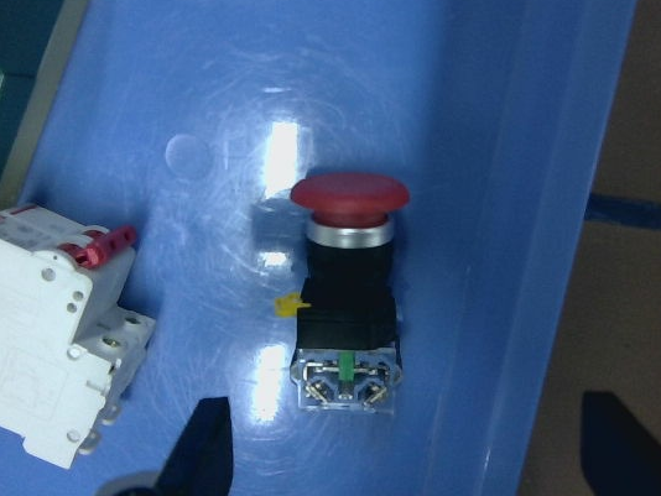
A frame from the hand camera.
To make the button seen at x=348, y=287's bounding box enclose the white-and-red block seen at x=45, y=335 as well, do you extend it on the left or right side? Left.
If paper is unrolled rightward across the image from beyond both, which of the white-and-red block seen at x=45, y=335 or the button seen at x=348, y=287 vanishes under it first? The white-and-red block.
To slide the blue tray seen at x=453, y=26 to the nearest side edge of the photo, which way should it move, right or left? Right.
